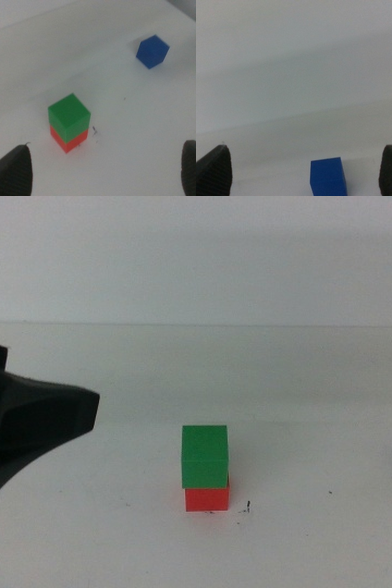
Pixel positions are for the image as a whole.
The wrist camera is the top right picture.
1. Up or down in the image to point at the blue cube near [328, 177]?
down
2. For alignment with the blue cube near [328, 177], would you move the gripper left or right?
right
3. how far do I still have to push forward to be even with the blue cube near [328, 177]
0.195 m
